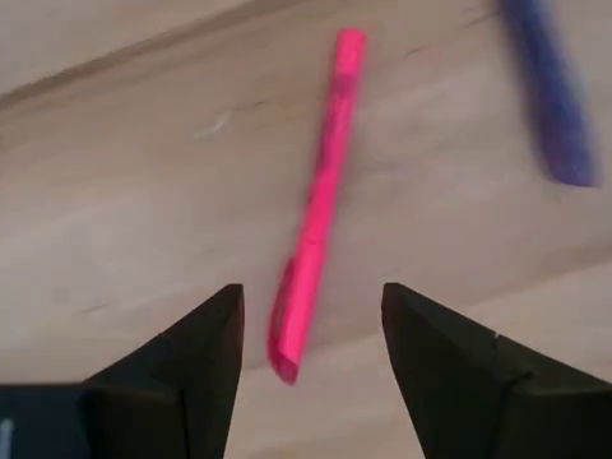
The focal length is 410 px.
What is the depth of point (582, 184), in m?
0.156
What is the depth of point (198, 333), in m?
0.075
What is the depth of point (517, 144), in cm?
15.7
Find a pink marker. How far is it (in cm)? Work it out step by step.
Location: (293, 307)
Endpoints: (278, 374), (359, 32)
Apparent size = sqrt((359 - 278)^2 + (374 - 32)^2) = 351 px
Physical size ≈ 13.7 cm
Depth = focal length * physical size / apparent size = 410 * 13.7 / 351 = 16.0 cm
